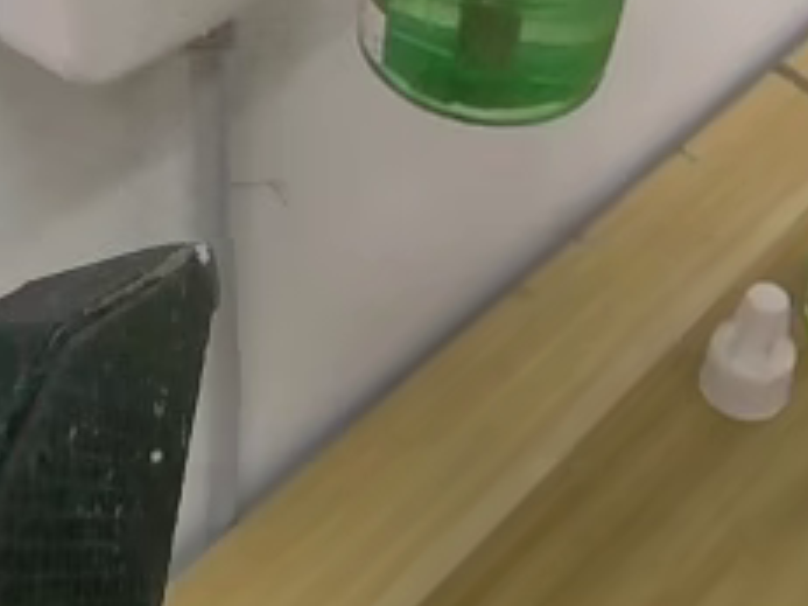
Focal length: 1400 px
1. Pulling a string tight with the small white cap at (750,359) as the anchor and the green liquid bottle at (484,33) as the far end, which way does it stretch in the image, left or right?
left
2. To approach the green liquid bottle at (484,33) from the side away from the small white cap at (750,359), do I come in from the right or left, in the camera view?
left
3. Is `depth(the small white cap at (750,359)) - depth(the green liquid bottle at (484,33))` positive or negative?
positive
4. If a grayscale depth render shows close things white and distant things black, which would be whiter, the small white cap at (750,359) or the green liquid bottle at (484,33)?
the green liquid bottle
